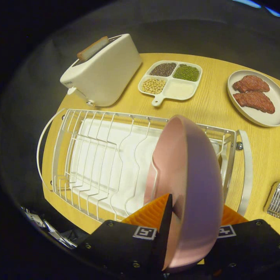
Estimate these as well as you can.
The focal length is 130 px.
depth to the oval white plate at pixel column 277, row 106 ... 183 mm
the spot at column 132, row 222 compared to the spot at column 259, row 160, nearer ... the spot at column 132, row 222
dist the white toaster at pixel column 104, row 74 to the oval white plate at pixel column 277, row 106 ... 472 mm
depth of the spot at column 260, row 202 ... 150 mm
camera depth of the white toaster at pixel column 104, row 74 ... 260 mm
